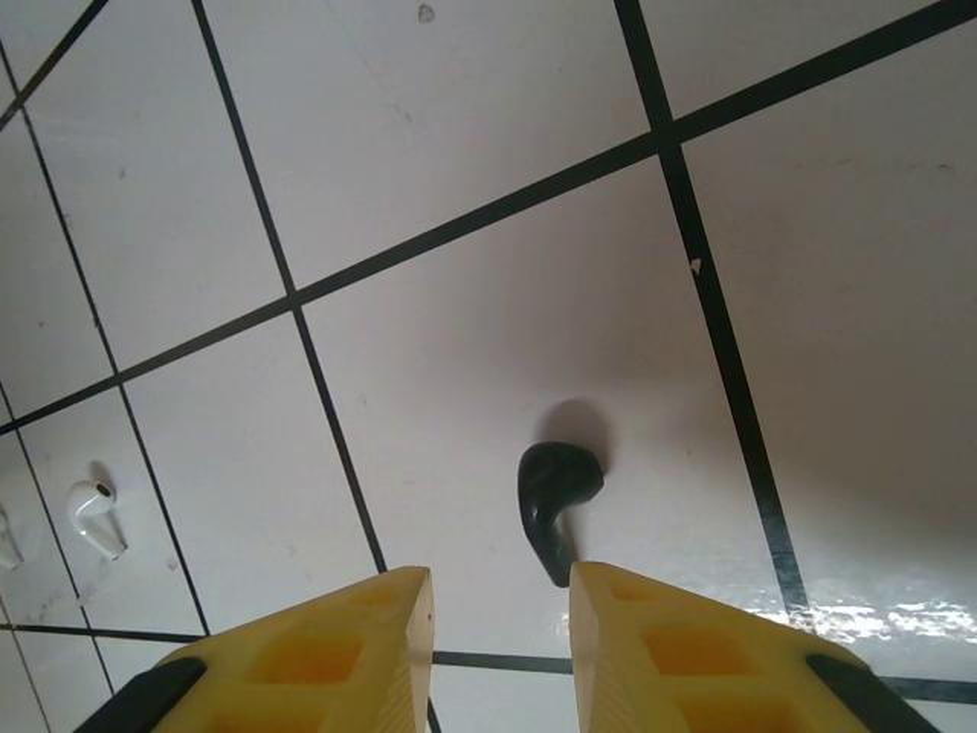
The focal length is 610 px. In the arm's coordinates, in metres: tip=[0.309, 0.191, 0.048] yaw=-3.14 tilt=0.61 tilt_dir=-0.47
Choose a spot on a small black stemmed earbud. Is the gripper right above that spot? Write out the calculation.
Small black stemmed earbud: pixel (551, 487)
Where the gripper would land: (594, 509)
Offset right in the picture ≈ -0.005 m
Offset up in the picture ≈ 0.007 m
Picture right, in the arm's axes = (cos(yaw), sin(yaw)) = (cos(-3.14), sin(-3.14)) = (-1.000, -0.002)
Picture up, in the arm's axes = (-sin(yaw), cos(yaw)) = (0.002, -1.000)
Move = offset right × picture right + offset up × picture up = -0.005 × (-1.000, -0.002) + 0.007 × (0.002, -1.000) = (0.005, -0.007) m
New position = tip + move = (0.309, 0.191) + (0.005, -0.007) = (0.314, 0.184) m
Distance to move = √(0.005² + (-0.007)²) = 0.009 m
Lined up (within 0.02 m)? 0.009 < 0.02, so yes
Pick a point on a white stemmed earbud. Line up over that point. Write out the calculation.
White stemmed earbud: pixel (96, 512)
Where the gripper would land: (594, 509)
Offset right in the picture ≈ -0.199 m
Offset up in the picture ≈ -0.043 m
Picture right, in the arm's axes = (cos(yaw), sin(yaw)) = (cos(-3.14), sin(-3.14)) = (-1.000, -0.002)
Picture up, in the arm's axes = (-sin(yaw), cos(yaw)) = (0.002, -1.000)
Move = offset right × picture right + offset up × picture up = -0.199 × (-1.000, -0.002) + (-0.043) × (0.002, -1.000) = (0.199, 0.043) m
New position = tip + move = (0.309, 0.191) + (0.199, 0.043) = (0.508, 0.234) m
Distance to move = √(0.199² + 0.043²) = 0.204 m
Lined up already (within 0.02 m)? 0.204 ≥ 0.02, so no
